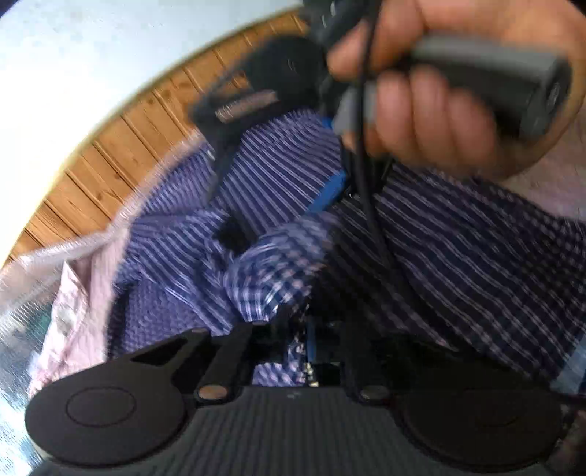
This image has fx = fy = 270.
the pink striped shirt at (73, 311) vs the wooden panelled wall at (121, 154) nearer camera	the pink striped shirt
